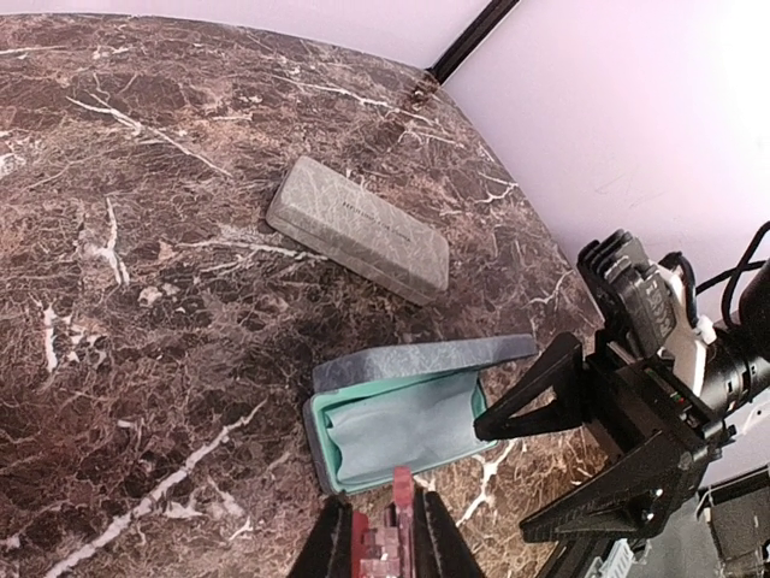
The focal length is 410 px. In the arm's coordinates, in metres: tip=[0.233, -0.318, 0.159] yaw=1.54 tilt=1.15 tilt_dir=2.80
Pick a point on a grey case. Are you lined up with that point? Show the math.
Grey case: pixel (319, 210)
Where the gripper would land if lowered straight down: (229, 525)
Gap right in the image ≈ 0.020 m
Gap up in the image ≈ 0.219 m
Image right, in the arm's axes = (cos(yaw), sin(yaw)) = (cos(1.54), sin(1.54)) = (0.031, 1.000)
Image up, in the arm's axes = (-sin(yaw), cos(yaw)) = (-1.000, 0.031)
Move = gap right × image right + gap up × image up = 0.020 × (0.031, 1.000) + 0.219 × (-1.000, 0.031) = (-0.218, 0.027) m
Target = tip + move = (0.233, -0.318) + (-0.218, 0.027) = (0.015, -0.291) m
Length of the move = √((-0.218)² + 0.027²) = 0.220 m
Lined up (within 0.02 m)? 0.220 ≥ 0.02, so no
